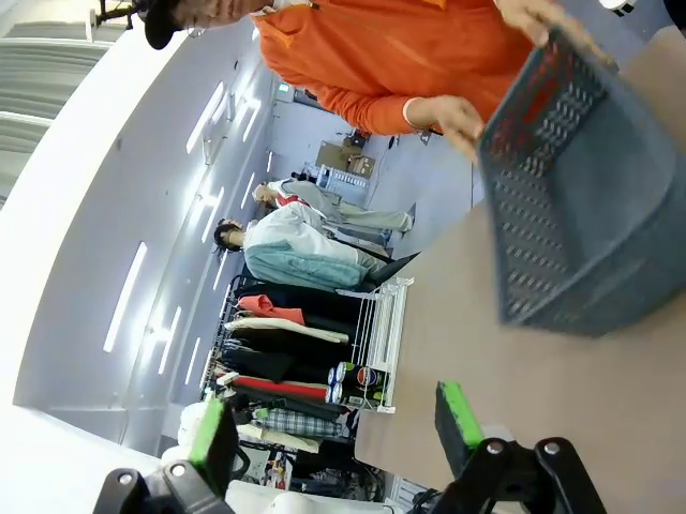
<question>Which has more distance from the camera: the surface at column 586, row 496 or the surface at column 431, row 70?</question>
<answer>the surface at column 431, row 70</answer>
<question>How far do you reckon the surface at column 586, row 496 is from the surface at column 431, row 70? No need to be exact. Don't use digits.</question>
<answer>seventy-four centimetres</answer>
